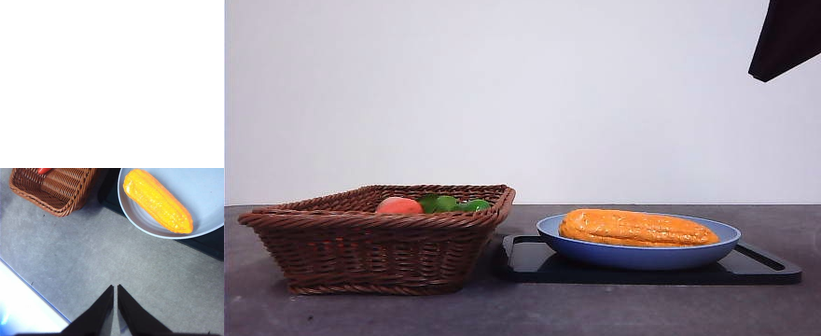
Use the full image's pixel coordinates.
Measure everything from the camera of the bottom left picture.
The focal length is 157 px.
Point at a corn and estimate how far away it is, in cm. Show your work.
Position in the image: (157, 200)
Edge pixels: (127, 174), (191, 231)
Span in the image = sqrt((191 - 127)**2 + (231 - 174)**2) = 86 px
Physical span ~ 13.4 cm
Depth = focal length * physical span / span in the image = 157 * 13.4 / 86 = 24.5 cm
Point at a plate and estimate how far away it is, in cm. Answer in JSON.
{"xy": [206, 189], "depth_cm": 24.9}
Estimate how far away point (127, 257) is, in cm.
28.3
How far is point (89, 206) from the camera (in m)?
0.331
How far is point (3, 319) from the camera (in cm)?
37.6
